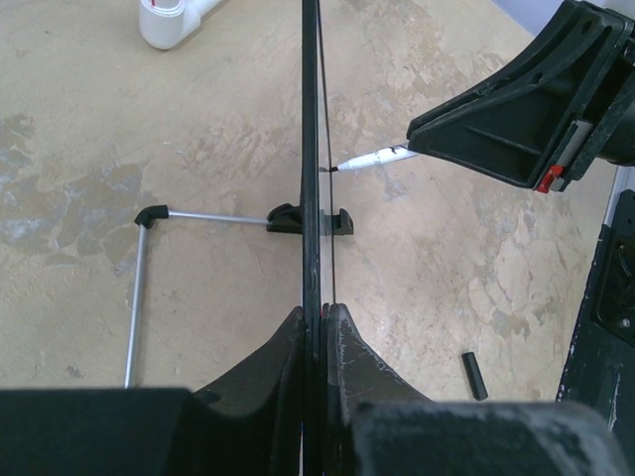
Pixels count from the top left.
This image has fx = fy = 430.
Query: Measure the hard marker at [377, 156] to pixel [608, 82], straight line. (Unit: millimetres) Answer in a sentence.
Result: I'd say 135 mm.
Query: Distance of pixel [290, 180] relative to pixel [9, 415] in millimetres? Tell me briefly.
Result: roughly 355 mm
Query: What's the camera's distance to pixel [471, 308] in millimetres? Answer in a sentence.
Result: Pixel [471, 308] sits about 400 mm away.
